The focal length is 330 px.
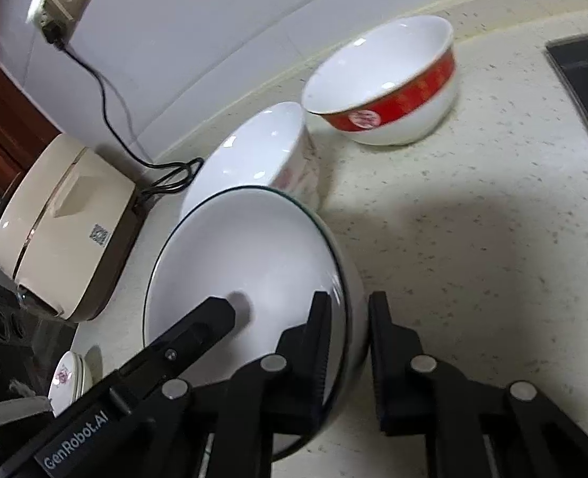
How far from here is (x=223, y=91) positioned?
37.9 centimetres

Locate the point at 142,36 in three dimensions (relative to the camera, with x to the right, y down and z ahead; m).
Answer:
(-0.207, -0.249, 0.326)

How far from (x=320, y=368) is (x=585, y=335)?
9.9 centimetres

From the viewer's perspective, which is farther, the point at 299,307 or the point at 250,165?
the point at 250,165

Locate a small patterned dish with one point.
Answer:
(71, 373)

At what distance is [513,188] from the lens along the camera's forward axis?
13.2 centimetres

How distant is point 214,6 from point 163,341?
0.329 meters

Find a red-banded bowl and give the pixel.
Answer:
[382, 84]

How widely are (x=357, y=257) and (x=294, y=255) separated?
0.045m

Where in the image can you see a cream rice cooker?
[63, 217]

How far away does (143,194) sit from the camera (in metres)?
0.492

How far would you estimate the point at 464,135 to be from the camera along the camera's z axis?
17.1cm

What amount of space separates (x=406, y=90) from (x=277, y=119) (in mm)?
104

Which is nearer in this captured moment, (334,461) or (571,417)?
(571,417)

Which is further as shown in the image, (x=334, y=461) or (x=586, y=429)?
(x=334, y=461)

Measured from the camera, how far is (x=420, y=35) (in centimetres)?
17.9

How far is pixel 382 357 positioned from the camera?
0.080 meters

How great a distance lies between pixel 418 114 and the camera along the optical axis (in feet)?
0.535

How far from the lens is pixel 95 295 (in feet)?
1.382

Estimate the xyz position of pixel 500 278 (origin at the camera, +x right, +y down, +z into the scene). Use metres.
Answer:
(0.087, 0.018, 0.117)
